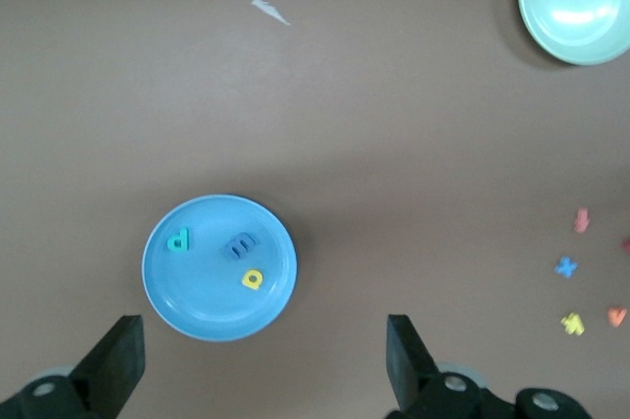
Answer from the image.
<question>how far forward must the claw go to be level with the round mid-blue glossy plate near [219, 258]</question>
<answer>38.1cm</answer>
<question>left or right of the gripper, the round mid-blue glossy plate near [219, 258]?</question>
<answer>left</answer>
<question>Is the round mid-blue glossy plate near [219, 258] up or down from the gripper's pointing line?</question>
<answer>down</answer>
